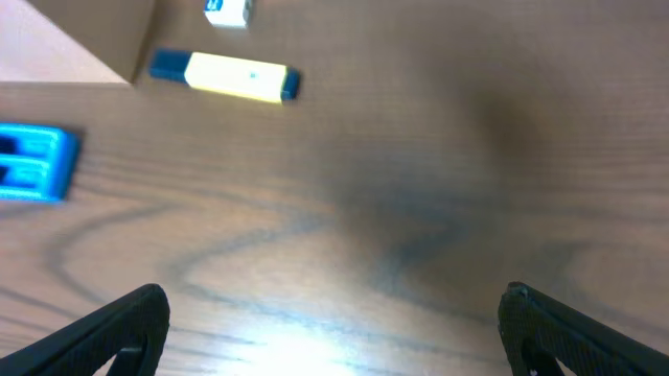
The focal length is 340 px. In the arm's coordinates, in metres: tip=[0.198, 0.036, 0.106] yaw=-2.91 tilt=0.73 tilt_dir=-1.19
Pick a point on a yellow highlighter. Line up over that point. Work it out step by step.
Yellow highlighter: at (263, 81)
Going straight down, the gripper lands at: (357, 298)
Gap right in the image ~ -0.064 m
Gap up in the image ~ 0.147 m
Image right, in the arm's axes = (cos(yaw), sin(yaw)) = (cos(-2.91), sin(-2.91)) = (-0.973, -0.230)
Image up, in the arm's axes = (-sin(yaw), cos(yaw)) = (0.230, -0.973)
Move = gap right * image right + gap up * image up = -0.064 * (-0.973, -0.230) + 0.147 * (0.230, -0.973) = (0.096, -0.128) m
Goal = tip + move = (0.198, 0.036) + (0.096, -0.128) = (0.294, -0.092) m
Distance to move = sqrt(0.096**2 + (-0.128)**2) = 0.160 m
Already lined up (within 0.02 m)? 0.160 >= 0.02, so no
